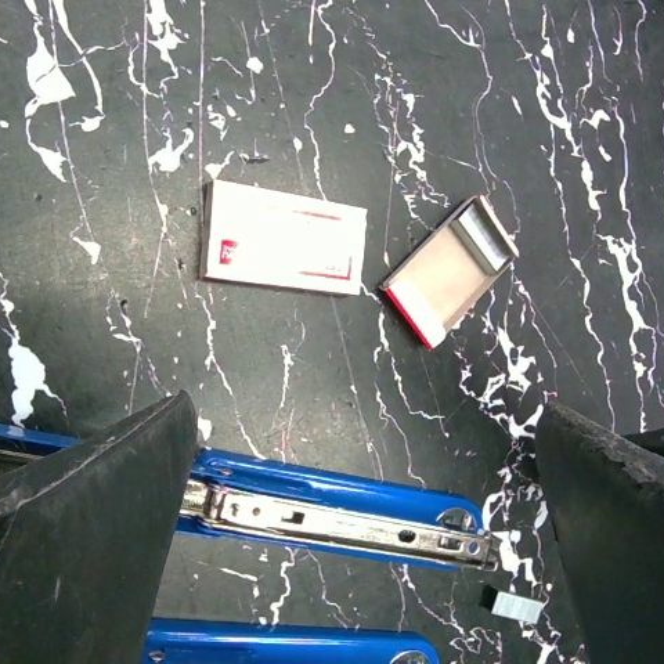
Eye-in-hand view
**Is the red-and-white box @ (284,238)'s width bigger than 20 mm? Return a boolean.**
true

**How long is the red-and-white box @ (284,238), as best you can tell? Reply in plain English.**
The estimate for the length of the red-and-white box @ (284,238) is 68 mm.

